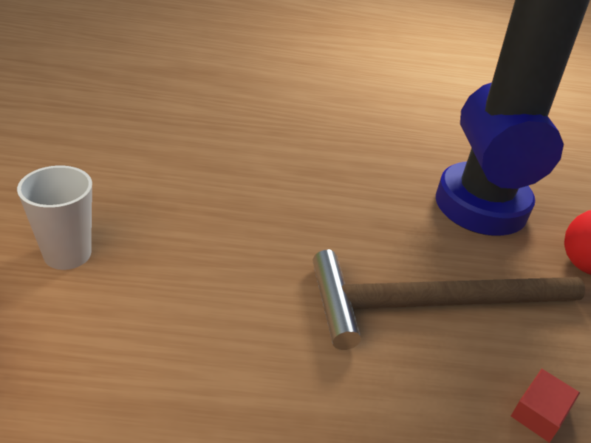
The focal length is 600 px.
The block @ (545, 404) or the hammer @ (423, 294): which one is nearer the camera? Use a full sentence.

Between the block @ (545, 404) and the hammer @ (423, 294), the one that comes first in depth is the block.

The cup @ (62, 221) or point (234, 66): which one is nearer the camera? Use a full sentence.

Between the cup @ (62, 221) and point (234, 66), the one that comes first in depth is the cup @ (62, 221).

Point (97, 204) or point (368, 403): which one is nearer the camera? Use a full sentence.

Between point (97, 204) and point (368, 403), the one that comes first in depth is point (368, 403).

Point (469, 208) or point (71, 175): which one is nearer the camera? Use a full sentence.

Between point (469, 208) and point (71, 175), the one that comes first in depth is point (71, 175).

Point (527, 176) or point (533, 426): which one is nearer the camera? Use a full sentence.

Between point (527, 176) and point (533, 426), the one that comes first in depth is point (533, 426).

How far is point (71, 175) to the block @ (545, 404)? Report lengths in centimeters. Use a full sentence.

The block @ (545, 404) lies at a distance from point (71, 175) of about 48.5 centimeters.

